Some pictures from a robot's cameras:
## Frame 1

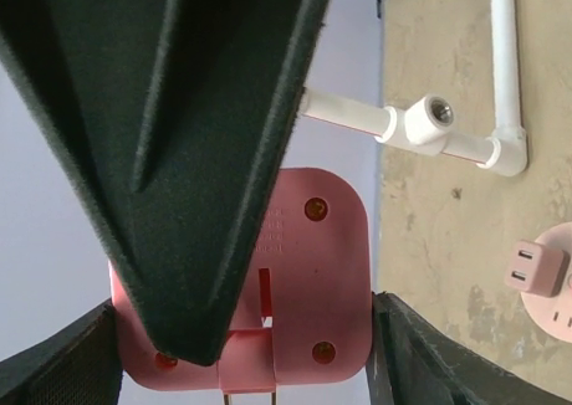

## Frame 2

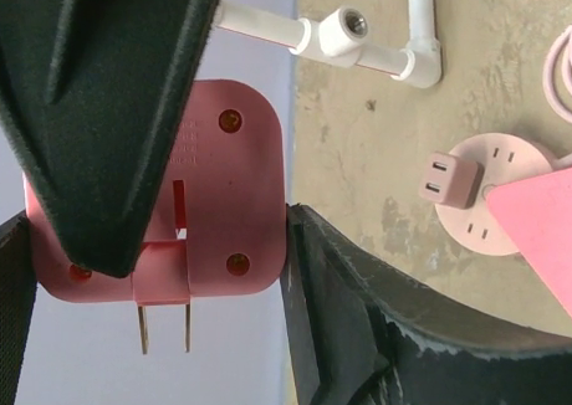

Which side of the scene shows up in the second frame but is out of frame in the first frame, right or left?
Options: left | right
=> right
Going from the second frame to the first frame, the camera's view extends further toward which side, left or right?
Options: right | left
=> left
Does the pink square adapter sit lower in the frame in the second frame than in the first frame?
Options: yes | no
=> no
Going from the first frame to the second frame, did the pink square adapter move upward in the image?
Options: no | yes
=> yes
